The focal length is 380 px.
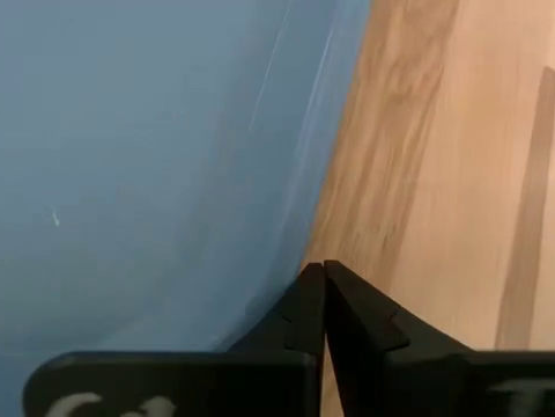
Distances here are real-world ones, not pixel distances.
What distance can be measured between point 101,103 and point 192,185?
0.106 ft

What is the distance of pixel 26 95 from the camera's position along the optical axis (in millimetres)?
97

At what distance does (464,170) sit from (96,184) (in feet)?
0.371

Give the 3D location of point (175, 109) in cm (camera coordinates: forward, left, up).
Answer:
(10.4, 2.8, 2.7)

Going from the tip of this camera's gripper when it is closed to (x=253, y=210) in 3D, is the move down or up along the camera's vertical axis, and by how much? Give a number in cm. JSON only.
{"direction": "up", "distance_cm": 2.0}

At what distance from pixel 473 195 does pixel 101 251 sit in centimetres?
11.5

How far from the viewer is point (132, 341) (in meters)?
0.096

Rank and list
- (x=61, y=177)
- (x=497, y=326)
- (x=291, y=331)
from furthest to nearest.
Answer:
1. (x=497, y=326)
2. (x=61, y=177)
3. (x=291, y=331)

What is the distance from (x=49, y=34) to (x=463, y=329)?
146mm

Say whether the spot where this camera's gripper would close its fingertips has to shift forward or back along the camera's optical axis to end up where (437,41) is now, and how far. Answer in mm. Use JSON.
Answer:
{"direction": "forward", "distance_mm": 21}

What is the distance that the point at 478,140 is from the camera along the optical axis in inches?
5.01

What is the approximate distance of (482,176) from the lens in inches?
4.94

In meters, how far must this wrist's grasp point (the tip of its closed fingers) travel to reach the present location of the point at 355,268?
0.011

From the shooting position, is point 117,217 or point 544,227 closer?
point 117,217

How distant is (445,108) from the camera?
0.415ft

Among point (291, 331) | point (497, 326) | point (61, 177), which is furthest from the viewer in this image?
point (497, 326)

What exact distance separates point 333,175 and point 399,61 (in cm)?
4.7

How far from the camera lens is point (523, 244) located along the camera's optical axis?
0.125 metres

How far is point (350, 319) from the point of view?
0.073 meters

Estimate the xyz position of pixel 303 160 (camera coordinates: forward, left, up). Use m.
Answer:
(0.112, -0.008, 0.014)

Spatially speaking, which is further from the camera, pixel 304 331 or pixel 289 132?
pixel 289 132

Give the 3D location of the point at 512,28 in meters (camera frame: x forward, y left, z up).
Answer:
(0.139, -0.089, 0.068)

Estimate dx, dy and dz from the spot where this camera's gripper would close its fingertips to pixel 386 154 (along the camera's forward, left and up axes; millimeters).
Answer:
(9, -22, 37)

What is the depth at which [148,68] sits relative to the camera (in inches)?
4.09

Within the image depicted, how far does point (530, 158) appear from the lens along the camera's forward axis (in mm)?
131
